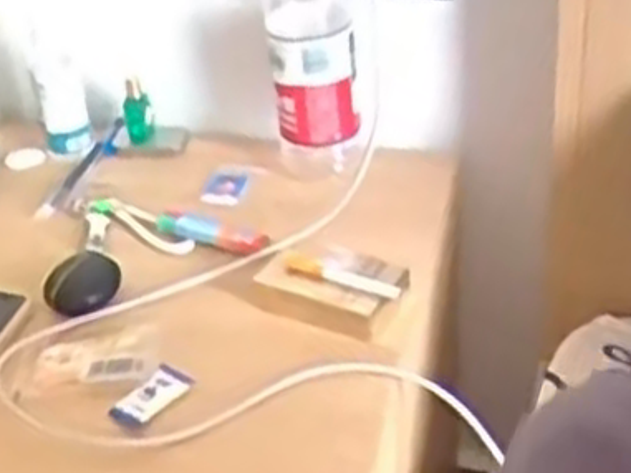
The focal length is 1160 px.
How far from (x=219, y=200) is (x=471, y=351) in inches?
11.13

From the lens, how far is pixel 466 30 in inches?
33.62

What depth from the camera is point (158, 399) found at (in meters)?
0.708

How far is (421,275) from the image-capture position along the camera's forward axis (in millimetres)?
796

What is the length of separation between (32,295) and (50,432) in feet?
0.458

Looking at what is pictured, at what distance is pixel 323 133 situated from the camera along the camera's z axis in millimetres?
879

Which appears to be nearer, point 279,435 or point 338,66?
point 279,435

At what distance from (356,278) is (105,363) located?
0.168 metres

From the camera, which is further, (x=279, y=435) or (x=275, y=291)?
(x=275, y=291)

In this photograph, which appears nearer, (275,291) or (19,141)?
(275,291)

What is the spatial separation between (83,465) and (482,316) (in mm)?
442

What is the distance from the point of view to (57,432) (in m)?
0.687

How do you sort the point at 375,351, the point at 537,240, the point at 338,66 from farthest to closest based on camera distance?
1. the point at 537,240
2. the point at 338,66
3. the point at 375,351

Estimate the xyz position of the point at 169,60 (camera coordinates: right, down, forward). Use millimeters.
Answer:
(-129, -157, 1027)

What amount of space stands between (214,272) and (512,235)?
0.268 meters

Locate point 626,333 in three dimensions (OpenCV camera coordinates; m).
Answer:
(0.230, 0.072, 0.864)

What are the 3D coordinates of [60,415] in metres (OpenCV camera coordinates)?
(-0.153, 0.107, 0.701)

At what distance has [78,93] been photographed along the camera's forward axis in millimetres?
940

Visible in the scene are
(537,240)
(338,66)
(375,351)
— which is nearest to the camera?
(375,351)

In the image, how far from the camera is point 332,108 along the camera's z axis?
2.833ft

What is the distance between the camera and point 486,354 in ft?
3.345

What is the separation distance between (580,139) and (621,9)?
0.469 ft

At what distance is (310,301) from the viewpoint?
75.6cm
